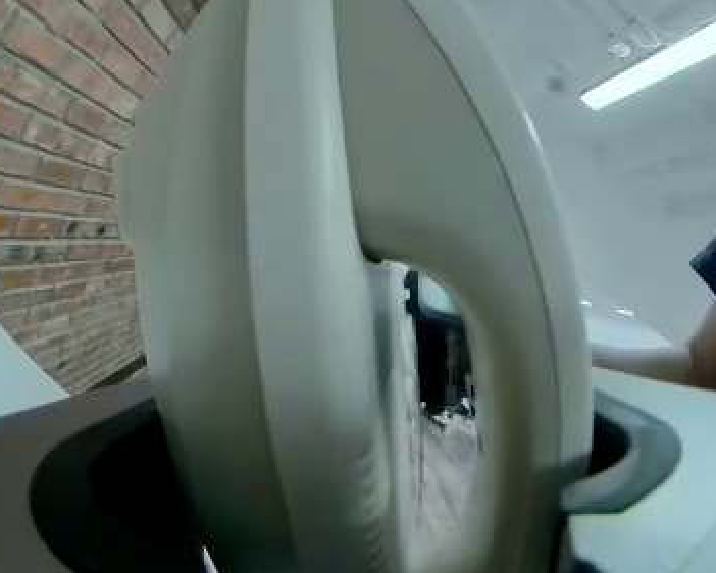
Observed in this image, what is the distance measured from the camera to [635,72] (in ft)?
3.85

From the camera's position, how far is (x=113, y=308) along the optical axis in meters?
0.92

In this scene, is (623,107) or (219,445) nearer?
(219,445)

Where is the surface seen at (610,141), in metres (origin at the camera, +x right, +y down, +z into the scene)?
(2.596, -1.348, 2.330)

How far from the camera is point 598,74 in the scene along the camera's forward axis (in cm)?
148.7

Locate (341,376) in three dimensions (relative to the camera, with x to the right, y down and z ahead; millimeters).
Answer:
(-3, 16, 55)

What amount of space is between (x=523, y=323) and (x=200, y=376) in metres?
0.06

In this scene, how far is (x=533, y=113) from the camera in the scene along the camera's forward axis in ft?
8.69

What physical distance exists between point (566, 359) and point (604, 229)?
421.0 centimetres

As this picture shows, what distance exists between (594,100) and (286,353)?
8.944 feet

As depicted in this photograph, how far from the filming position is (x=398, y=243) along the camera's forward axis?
0.06 metres

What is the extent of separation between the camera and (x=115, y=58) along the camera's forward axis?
1.242ft

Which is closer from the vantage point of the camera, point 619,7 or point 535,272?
point 535,272

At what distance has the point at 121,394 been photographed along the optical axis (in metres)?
0.07

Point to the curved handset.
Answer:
(364, 315)

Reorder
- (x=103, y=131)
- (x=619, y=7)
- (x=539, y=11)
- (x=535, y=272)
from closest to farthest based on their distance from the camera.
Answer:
1. (x=535, y=272)
2. (x=103, y=131)
3. (x=619, y=7)
4. (x=539, y=11)

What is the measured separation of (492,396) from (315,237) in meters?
0.05

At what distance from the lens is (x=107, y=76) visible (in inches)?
15.42
